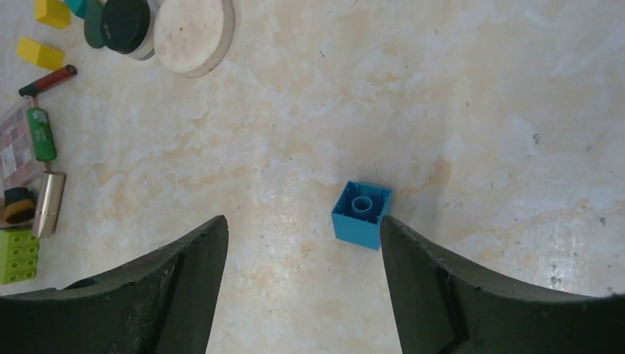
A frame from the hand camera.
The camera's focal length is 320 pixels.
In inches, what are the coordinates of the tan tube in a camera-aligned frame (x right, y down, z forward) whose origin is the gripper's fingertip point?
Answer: [-11.9, -0.8, 8.8]
